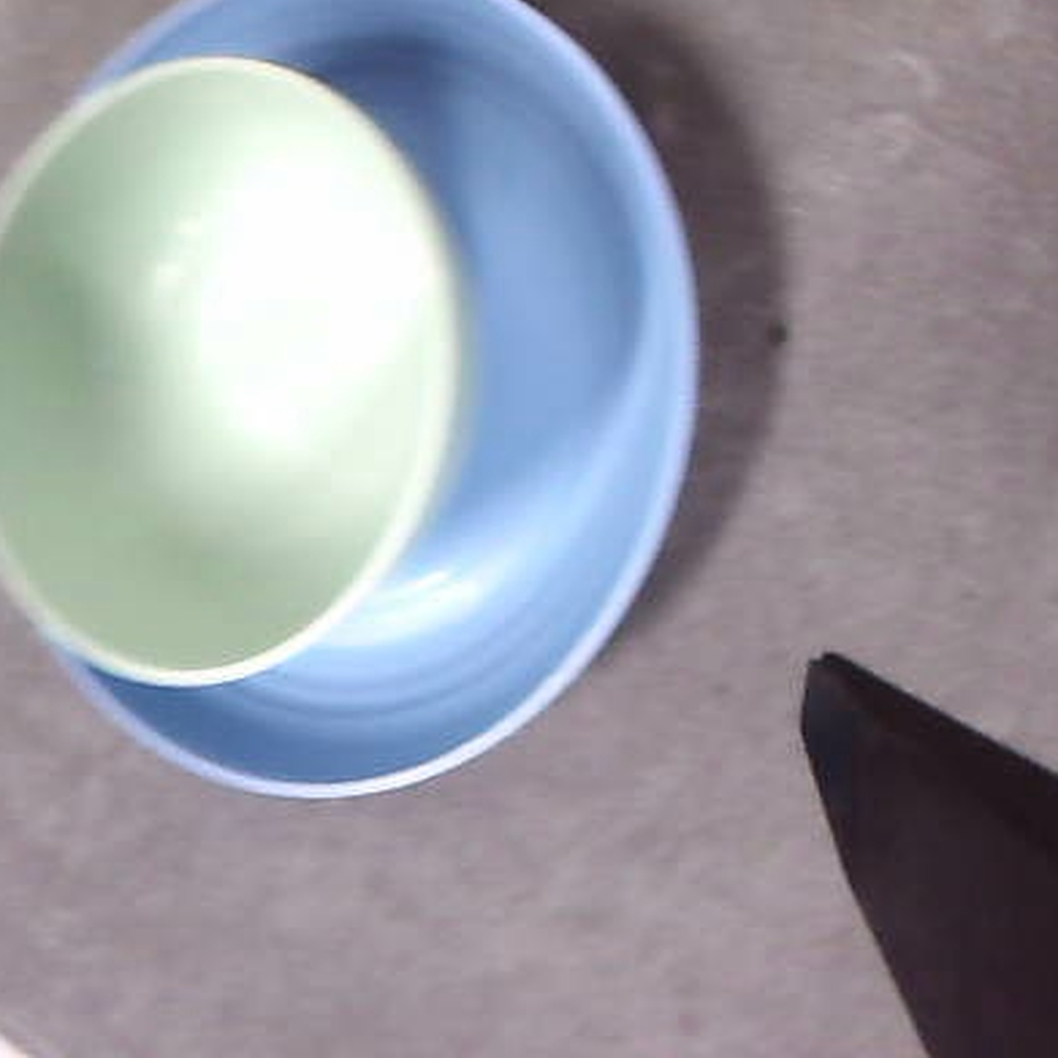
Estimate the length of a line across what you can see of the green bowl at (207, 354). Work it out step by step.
Physical size ≈ 14.2 cm
Edges: (180, 685), (228, 60)
Apparent size = sqrt((228 - 180)^2 + (685 - 60)^2) = 627 px
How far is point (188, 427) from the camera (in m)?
0.334
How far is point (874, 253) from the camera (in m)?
0.255
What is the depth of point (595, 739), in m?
0.279
